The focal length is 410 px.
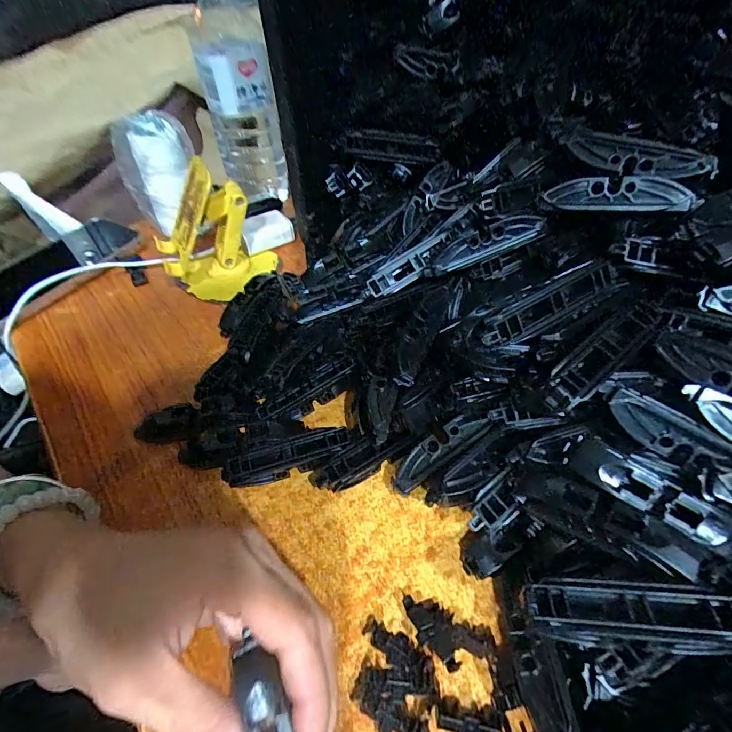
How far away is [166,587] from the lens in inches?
5.69

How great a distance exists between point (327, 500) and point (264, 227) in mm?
295

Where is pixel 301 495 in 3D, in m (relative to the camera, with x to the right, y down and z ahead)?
(-0.039, 0.079, 0.251)

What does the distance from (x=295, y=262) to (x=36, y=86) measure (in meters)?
0.639

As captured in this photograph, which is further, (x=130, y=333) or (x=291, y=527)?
(x=130, y=333)

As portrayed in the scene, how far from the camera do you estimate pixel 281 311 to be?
0.315 m

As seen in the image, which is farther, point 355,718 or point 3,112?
point 3,112

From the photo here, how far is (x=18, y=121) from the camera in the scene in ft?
2.239

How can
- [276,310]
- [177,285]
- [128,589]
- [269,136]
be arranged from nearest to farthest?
[128,589]
[276,310]
[177,285]
[269,136]

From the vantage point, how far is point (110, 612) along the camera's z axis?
0.143 metres

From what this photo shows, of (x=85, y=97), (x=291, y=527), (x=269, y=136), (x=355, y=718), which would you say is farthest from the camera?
(x=85, y=97)

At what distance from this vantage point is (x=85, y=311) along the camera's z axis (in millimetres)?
377

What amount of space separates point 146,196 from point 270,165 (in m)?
0.138

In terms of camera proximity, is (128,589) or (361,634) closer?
(128,589)

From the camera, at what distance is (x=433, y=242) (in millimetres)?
292

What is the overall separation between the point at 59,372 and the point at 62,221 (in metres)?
0.451

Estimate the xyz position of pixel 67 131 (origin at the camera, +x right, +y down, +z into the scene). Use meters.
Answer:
(-0.479, -0.376, 0.662)

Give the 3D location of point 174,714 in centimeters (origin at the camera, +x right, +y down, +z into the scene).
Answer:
(-6.2, 11.3, 13.4)

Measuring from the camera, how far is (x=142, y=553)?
0.154 meters

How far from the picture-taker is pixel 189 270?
16.17 inches

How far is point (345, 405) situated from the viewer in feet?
0.962

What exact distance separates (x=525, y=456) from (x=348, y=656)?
12.8cm

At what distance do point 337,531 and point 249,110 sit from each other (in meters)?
0.424
